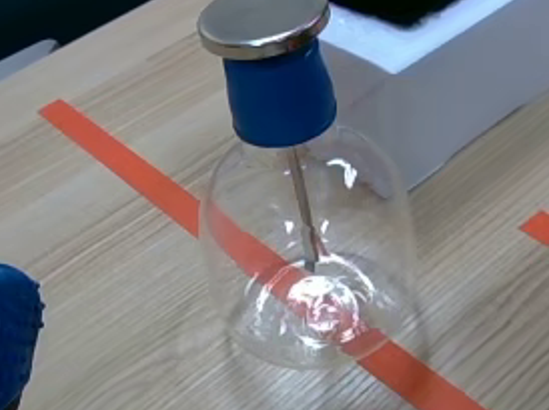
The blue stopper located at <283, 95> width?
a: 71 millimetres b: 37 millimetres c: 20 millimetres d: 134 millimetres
b: 37 millimetres
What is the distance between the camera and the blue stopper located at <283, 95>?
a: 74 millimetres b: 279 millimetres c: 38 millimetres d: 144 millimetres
b: 279 millimetres
